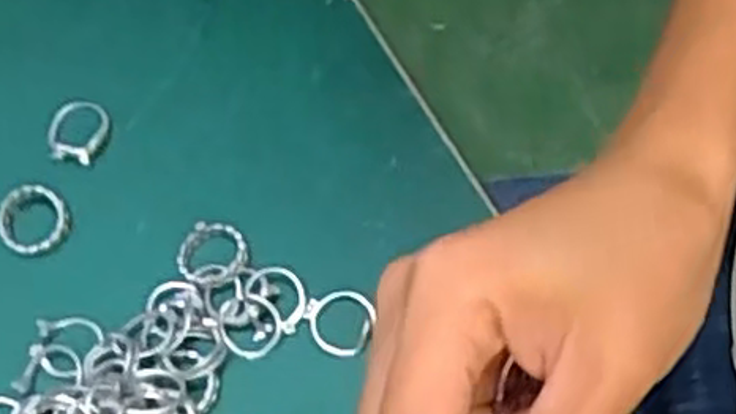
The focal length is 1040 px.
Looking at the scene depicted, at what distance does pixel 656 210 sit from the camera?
0.775ft

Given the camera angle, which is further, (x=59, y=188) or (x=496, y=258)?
(x=59, y=188)

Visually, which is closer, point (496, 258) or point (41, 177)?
point (496, 258)

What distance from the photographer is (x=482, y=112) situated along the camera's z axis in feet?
3.804

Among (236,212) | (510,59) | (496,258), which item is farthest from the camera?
(510,59)

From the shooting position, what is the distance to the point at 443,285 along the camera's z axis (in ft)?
0.721

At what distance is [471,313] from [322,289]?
15.0 cm

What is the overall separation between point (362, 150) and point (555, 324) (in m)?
0.171

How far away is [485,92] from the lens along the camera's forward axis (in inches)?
46.23

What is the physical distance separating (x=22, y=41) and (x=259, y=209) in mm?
120

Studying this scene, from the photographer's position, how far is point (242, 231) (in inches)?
14.67

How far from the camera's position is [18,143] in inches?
15.90

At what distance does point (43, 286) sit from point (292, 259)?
8.6 cm

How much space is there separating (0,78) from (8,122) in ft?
0.065

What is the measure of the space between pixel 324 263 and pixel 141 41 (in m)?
0.117

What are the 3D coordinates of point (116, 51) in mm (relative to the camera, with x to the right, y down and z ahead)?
(-91, -57, 415)

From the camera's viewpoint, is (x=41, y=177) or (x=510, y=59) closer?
(x=41, y=177)

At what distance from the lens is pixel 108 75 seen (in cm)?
41.1

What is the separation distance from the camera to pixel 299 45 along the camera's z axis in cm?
40.8

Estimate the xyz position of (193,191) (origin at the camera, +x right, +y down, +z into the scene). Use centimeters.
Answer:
(-6.0, -0.5, 38.5)

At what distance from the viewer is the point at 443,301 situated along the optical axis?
217 mm

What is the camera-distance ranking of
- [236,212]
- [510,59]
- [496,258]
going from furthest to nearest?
1. [510,59]
2. [236,212]
3. [496,258]

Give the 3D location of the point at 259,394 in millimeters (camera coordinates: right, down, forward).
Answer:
(-35, 62, 352)
